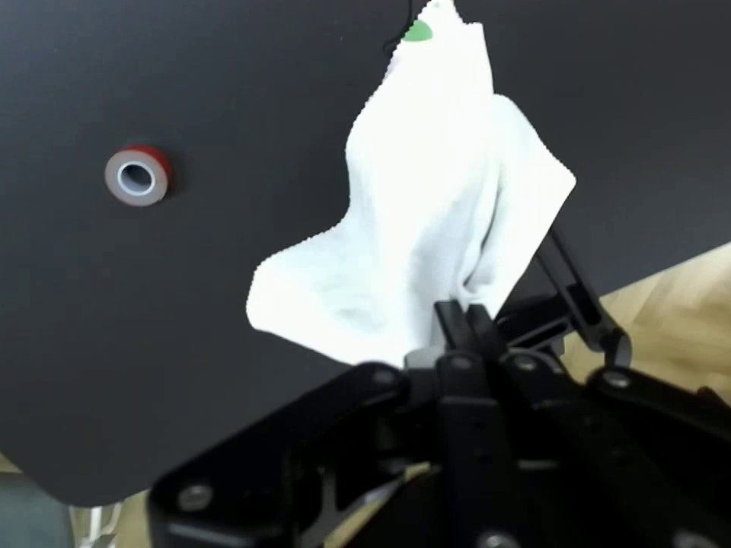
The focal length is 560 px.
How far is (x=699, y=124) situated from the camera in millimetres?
556

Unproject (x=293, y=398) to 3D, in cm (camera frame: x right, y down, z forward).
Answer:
(-8.6, 14.9, 66.4)

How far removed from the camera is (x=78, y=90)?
1.553 ft

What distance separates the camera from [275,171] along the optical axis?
20.77 inches

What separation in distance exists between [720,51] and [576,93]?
0.452ft

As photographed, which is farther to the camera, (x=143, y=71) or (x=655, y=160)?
(x=655, y=160)

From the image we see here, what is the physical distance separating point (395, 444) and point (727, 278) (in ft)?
6.130

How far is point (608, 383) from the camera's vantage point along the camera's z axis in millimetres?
120

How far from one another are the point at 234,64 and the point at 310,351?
312mm

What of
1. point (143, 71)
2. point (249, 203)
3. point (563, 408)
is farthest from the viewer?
point (249, 203)

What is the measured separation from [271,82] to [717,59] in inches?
16.33

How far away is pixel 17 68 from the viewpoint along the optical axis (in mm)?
459

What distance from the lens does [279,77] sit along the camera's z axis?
1.600 feet

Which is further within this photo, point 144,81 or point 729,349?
point 729,349

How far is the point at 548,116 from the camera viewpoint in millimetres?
533

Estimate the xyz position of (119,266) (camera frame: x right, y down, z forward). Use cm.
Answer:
(-24.6, -0.7, 55.6)

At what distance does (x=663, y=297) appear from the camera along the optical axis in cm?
166.6

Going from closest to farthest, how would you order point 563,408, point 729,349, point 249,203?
point 563,408 → point 249,203 → point 729,349

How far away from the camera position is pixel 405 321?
17.8 cm

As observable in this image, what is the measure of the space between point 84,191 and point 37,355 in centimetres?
20.2

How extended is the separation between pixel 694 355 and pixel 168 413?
171.9 centimetres

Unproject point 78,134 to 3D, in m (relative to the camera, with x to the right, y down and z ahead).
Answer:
(-0.253, -0.123, 0.490)
